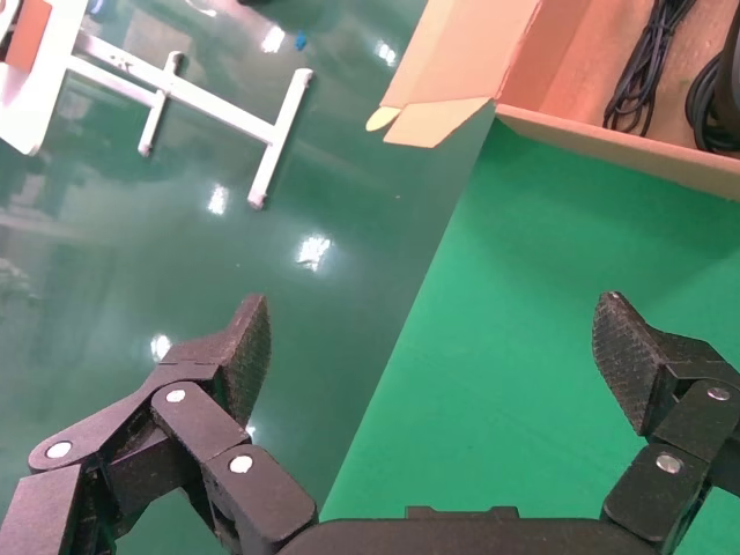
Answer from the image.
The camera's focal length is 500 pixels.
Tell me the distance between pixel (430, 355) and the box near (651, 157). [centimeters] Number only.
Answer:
21.8
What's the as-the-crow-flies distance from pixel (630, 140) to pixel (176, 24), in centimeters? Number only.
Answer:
198.3
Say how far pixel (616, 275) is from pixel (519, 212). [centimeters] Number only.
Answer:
8.9
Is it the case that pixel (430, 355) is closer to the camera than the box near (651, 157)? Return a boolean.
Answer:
false
